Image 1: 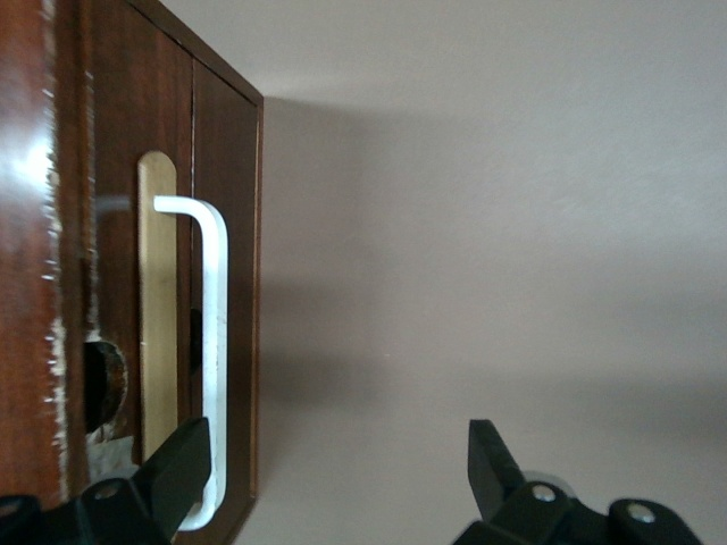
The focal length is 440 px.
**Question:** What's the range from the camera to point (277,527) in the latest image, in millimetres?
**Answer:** 386 millimeters.

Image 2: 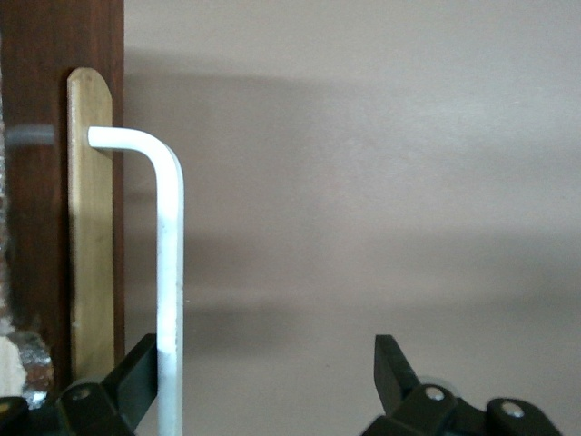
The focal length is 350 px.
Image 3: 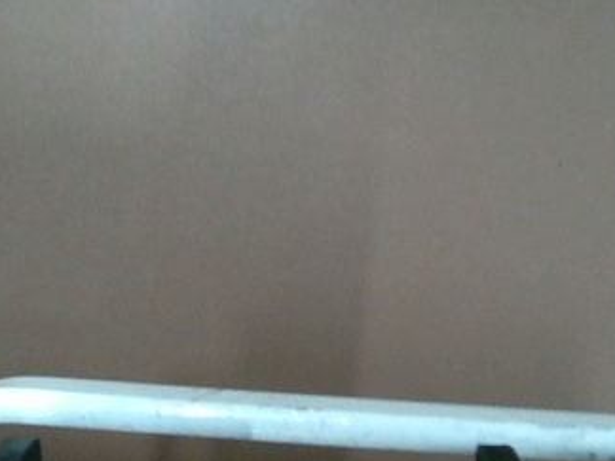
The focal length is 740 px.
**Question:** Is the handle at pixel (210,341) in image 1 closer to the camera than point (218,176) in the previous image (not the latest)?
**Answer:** Yes.

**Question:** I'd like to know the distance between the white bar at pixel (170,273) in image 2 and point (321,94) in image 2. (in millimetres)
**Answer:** 204 millimeters.

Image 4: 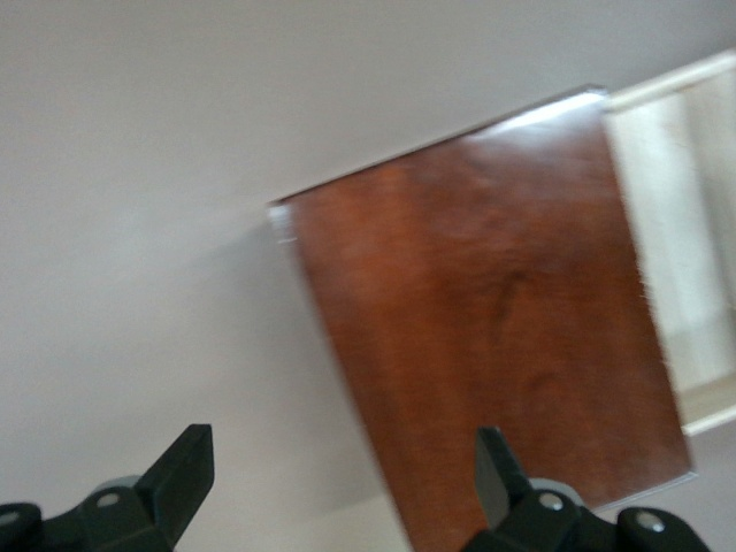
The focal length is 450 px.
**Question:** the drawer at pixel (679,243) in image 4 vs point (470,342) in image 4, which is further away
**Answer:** The drawer at pixel (679,243) in image 4.

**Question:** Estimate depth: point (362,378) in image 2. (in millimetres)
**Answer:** 296 millimeters.

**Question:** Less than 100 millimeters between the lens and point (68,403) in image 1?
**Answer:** No.

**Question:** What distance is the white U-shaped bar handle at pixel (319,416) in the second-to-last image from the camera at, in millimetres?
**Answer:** 148 millimeters.

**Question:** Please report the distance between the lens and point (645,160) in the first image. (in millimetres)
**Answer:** 327 millimeters.

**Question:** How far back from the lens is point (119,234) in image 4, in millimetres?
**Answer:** 534 millimeters.

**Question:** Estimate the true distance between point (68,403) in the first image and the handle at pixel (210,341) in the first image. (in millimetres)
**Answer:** 62 millimeters.

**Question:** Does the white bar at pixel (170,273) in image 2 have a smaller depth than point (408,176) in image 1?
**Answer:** Yes.

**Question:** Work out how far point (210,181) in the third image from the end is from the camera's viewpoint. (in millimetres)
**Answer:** 279 millimeters.

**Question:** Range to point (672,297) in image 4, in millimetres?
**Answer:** 582 millimeters.

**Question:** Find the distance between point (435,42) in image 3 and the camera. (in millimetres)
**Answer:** 290 millimeters.

